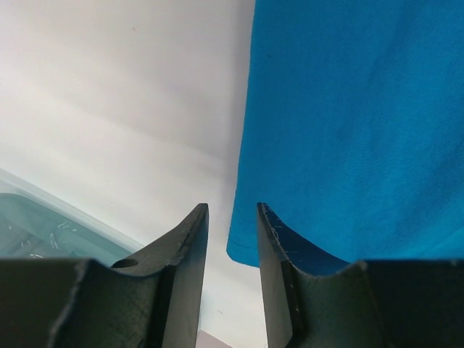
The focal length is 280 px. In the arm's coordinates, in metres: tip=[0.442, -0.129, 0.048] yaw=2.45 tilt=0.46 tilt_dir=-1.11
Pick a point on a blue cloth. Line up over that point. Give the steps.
Blue cloth: at (351, 151)
Going straight down, the gripper lands at: (251, 177)
Error right in the picture ~ 0.049 m
Error up in the picture ~ 0.033 m
Picture right, in the arm's axes = (cos(yaw), sin(yaw)) = (cos(2.45), sin(2.45)) = (-0.770, 0.638)
Picture up, in the arm's axes = (-sin(yaw), cos(yaw)) = (-0.638, -0.770)
Move = error right * picture right + error up * picture up = 0.049 * (-0.770, 0.638) + 0.033 * (-0.638, -0.770) = (-0.059, 0.006) m
New position = tip + move = (0.442, -0.129) + (-0.059, 0.006) = (0.383, -0.123) m
Length of the move = sqrt((-0.059)**2 + 0.006**2) = 0.059 m
Lined up to begin with (within 0.02 m)? 0.059 >= 0.02, so no
